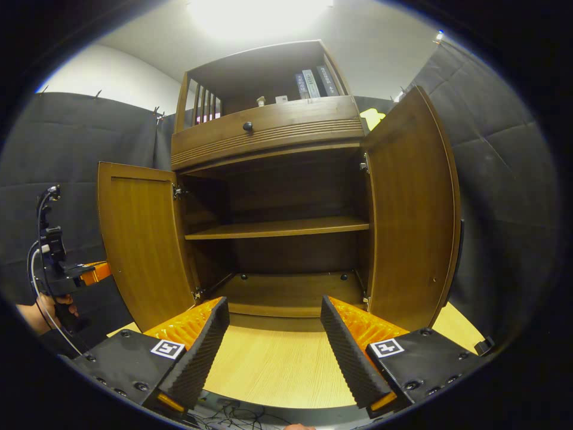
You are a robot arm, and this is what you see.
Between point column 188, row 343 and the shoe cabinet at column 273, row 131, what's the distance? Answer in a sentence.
I get 48.7 centimeters.
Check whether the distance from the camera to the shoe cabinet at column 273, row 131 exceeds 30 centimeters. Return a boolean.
true
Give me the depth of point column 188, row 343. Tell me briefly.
Around 7.1 centimeters.
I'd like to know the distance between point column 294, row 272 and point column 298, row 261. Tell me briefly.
Around 6.5 centimeters, point to point.
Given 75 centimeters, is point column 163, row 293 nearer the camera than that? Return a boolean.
true
